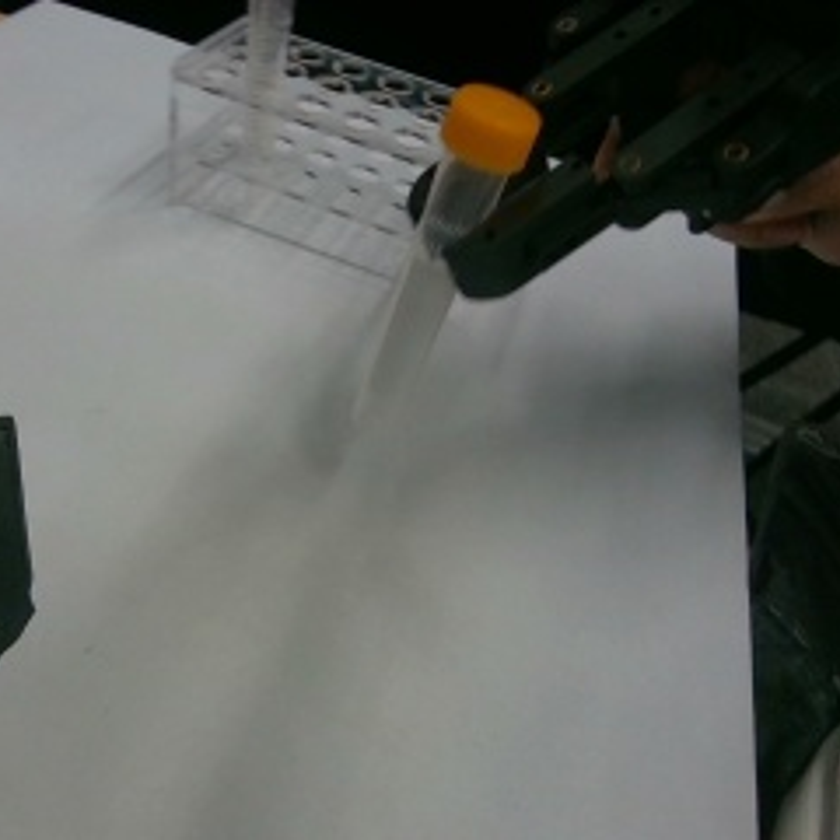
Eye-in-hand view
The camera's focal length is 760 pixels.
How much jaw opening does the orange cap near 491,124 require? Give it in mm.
Approx. 20 mm

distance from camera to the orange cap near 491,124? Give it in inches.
Approx. 6.7 in

